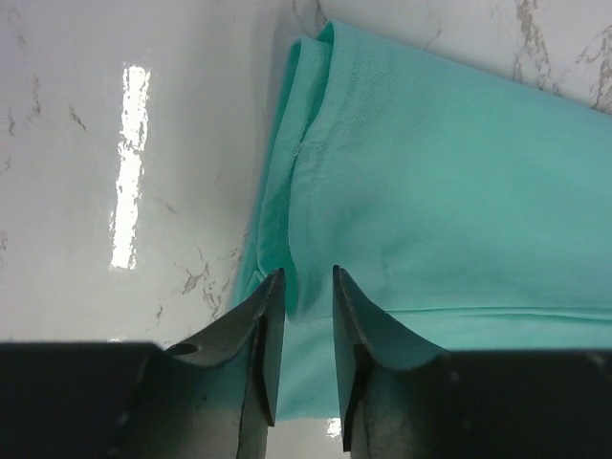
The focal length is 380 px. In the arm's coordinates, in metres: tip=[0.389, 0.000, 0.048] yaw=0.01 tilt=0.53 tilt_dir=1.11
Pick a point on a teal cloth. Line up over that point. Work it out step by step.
Teal cloth: pixel (447, 181)
Where the gripper would land: (299, 262)
Error right in the image ≈ 0.081 m
Error up in the image ≈ 0.025 m
Image right, in the arm's axes = (cos(yaw), sin(yaw)) = (cos(0.01), sin(0.01)) = (1.000, 0.010)
Image up, in the arm's axes = (-sin(yaw), cos(yaw)) = (-0.010, 1.000)
Move = error right × image right + error up × image up = 0.081 × (1.000, 0.010) + 0.025 × (-0.010, 1.000) = (0.081, 0.026) m
New position = tip + move = (0.389, 0.000) + (0.081, 0.026) = (0.470, 0.026) m
Length of the move = √(0.081² + 0.026²) = 0.085 m
Already lined up (within 0.02 m)? 0.085 ≥ 0.02, so no
